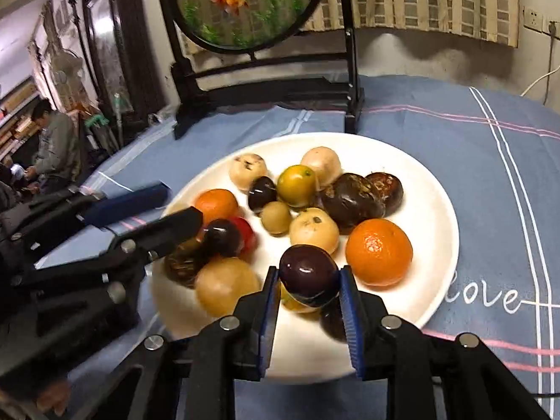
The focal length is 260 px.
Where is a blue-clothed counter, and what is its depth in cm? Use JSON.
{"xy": [526, 194], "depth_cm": 20.2}
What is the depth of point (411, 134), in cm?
31.6
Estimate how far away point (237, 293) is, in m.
0.158
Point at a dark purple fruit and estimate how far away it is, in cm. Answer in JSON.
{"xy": [310, 275], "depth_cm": 11.0}
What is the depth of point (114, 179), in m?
0.354
